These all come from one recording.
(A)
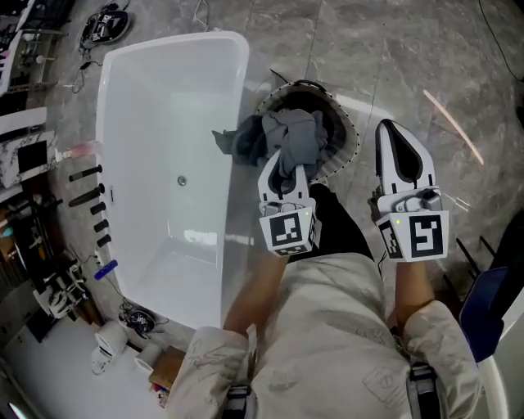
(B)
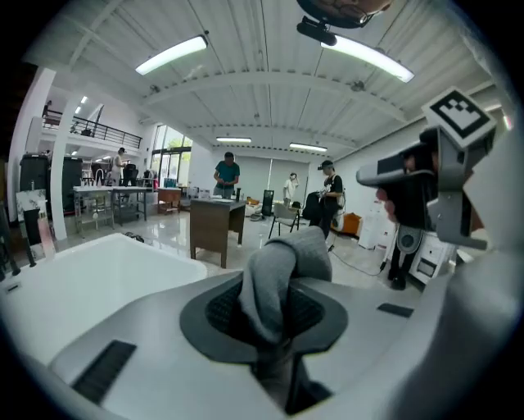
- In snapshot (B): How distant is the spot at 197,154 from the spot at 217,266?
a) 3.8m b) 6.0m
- b)
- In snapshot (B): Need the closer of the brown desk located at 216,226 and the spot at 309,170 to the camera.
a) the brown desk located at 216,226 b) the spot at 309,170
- a)
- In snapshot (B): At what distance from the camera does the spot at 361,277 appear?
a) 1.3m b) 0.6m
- a)
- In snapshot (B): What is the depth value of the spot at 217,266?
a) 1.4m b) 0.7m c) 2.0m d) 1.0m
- a)
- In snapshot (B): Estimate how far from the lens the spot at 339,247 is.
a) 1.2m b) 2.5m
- b)
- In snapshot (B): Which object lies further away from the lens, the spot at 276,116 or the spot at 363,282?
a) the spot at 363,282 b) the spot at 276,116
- b)
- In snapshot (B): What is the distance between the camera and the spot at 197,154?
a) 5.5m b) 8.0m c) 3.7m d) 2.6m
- a)
